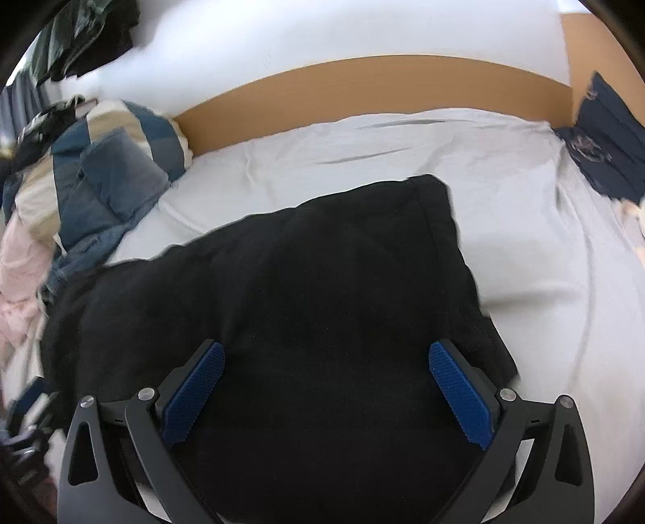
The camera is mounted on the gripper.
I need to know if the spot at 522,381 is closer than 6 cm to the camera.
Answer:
no
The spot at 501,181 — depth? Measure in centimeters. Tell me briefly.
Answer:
Looks like 30.5 cm.
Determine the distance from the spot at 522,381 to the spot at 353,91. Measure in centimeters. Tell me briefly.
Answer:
Around 83.0 cm, point to point.
